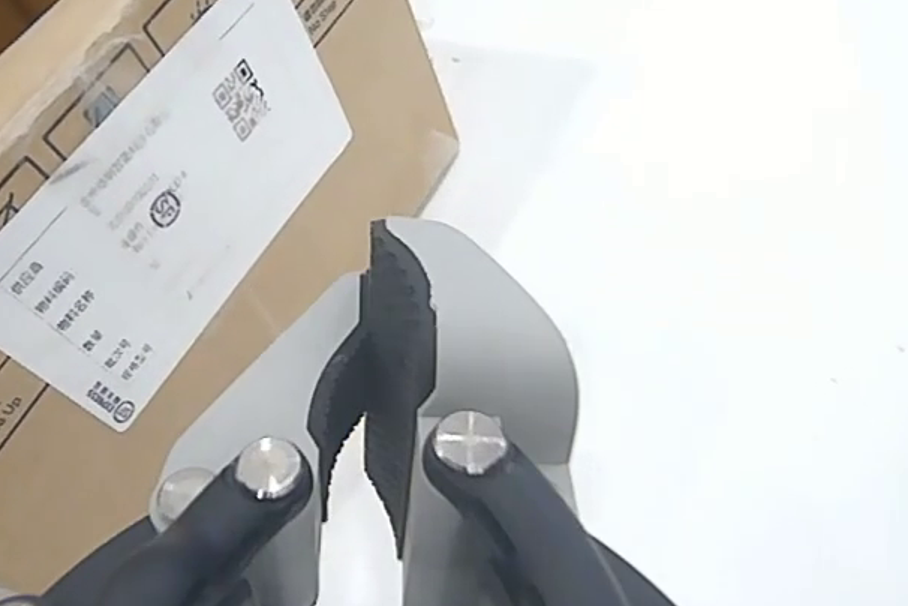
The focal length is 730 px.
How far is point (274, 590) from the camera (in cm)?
8.3
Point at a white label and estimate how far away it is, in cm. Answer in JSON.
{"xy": [150, 189], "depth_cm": 19.5}
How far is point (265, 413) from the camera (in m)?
0.098
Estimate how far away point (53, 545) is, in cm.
20.3
